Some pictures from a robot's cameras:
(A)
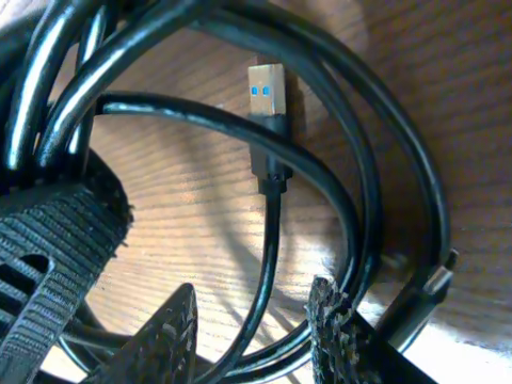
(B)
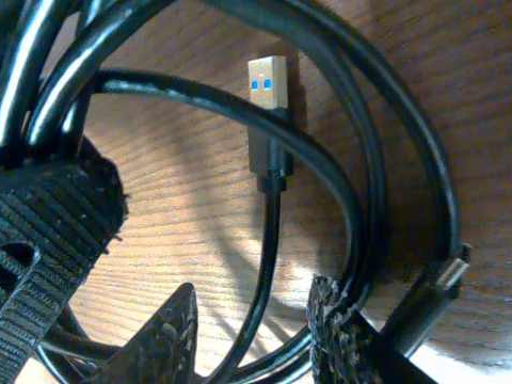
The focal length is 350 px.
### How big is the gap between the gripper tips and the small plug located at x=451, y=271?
~5.3 centimetres

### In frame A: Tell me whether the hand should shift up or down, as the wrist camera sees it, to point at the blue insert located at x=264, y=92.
Up

